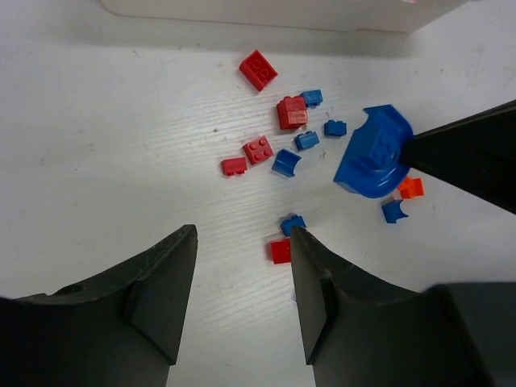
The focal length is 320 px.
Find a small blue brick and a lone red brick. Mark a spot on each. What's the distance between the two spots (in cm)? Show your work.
Small blue brick: at (334, 128), depth ≈ 24.8 cm
Lone red brick: at (258, 70), depth ≈ 23.3 cm
Offset across the image ≈ 7.2 cm
Depth offset = 24.8 - 23.3 = 1.5 cm
Distance = √(offset across the image² + depth offset²) = √(7.2² + 1.5²) = 7.4 cm
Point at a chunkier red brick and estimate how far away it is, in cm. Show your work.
Pixel: (292, 111)
Edge pixels: (289, 95), (294, 128)
Apparent size = √((294 - 289)² + (128 - 95)²) = 33 px
True size ≈ 2.4 cm
Depth = focal length × true size / apparent size = 320 × 2.4 / 33 = 23.3 cm
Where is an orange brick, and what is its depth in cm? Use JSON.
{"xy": [411, 188], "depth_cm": 27.0}
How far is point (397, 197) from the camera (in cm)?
27.1
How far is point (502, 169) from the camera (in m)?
0.16
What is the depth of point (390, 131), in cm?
17.3
